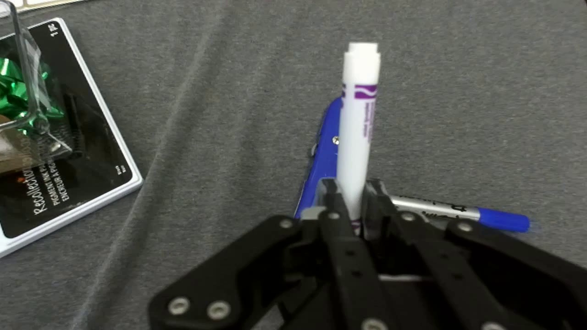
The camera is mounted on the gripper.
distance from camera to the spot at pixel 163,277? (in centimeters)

Approximately 26.6 cm.

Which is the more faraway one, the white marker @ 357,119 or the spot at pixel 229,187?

The spot at pixel 229,187.

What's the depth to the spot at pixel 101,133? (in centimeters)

Approximately 28.6 cm.

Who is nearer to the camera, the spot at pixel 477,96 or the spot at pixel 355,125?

The spot at pixel 355,125.

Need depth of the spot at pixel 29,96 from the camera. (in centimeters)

Approximately 21.1 cm.

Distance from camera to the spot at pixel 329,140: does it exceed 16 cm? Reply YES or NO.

YES.

